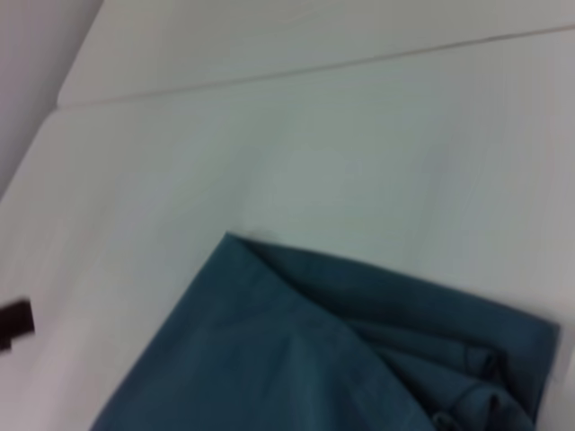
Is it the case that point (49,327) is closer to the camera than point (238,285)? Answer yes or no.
no
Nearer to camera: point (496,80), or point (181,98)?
point (496,80)
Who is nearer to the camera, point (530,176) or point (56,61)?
point (530,176)
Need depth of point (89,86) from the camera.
around 67.1 centimetres
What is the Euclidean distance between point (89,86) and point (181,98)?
around 20.5 centimetres
